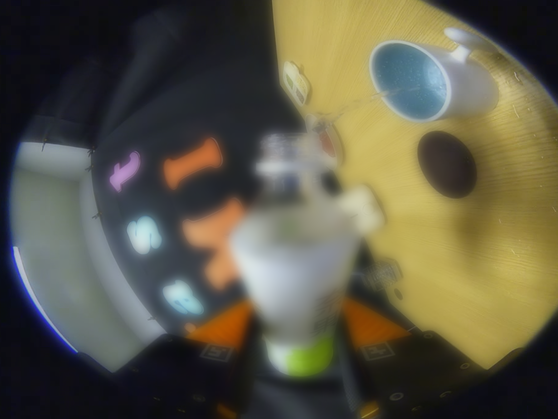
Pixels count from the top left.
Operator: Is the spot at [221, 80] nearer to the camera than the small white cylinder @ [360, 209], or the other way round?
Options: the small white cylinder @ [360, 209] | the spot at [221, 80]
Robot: the small white cylinder @ [360, 209]
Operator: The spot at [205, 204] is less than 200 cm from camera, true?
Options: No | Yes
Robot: Yes
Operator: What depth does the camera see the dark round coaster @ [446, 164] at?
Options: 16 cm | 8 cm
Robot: 16 cm
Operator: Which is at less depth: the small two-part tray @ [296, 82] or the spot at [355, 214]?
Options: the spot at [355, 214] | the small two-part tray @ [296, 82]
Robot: the spot at [355, 214]
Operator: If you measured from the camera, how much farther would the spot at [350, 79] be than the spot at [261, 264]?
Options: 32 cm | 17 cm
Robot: 17 cm
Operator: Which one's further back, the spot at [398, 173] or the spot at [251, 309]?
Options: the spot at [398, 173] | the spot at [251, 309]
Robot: the spot at [398, 173]
